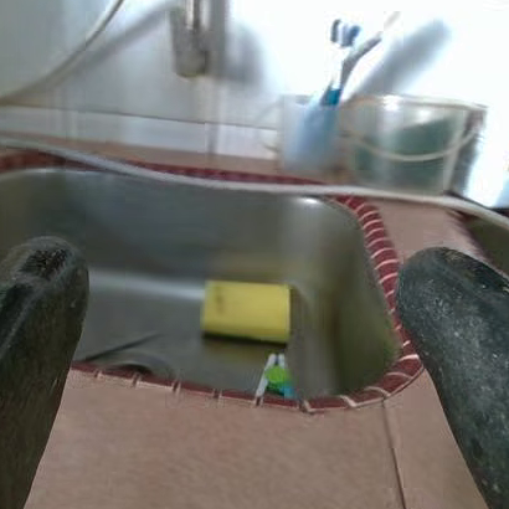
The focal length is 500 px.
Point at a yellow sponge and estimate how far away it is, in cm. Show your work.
Position in the image: (250, 310)
Opposite edges: (203, 308), (289, 314)
Size in pixels = √((289 − 203)² + (314 − 308)²) = 86 px
Real size ≈ 9.3 cm
Distance from the camera = focal length × real size ÷ size in pixels = 500 × 9.3 ÷ 86 = 54.1 cm
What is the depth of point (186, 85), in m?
0.594
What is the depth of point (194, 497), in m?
0.184
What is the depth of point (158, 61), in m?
0.587
